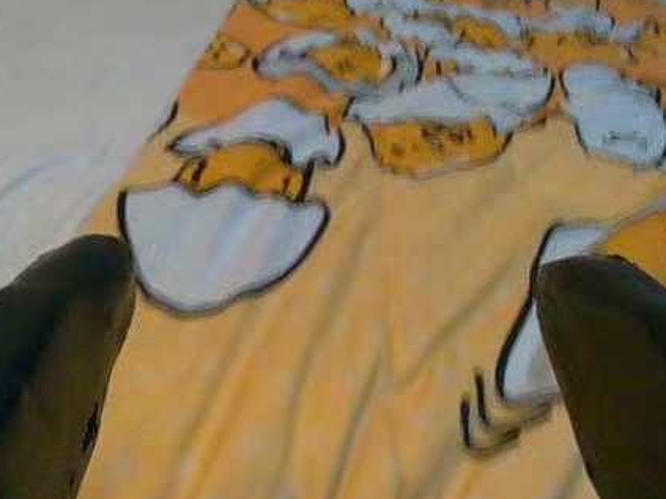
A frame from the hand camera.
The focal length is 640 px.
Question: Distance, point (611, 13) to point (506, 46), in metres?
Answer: 0.352

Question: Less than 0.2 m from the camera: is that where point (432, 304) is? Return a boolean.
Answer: false

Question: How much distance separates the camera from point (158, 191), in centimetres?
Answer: 40.6

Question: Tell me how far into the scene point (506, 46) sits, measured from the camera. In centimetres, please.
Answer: 81.7

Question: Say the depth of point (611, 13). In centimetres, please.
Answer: 105.0

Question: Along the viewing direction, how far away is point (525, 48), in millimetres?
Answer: 824

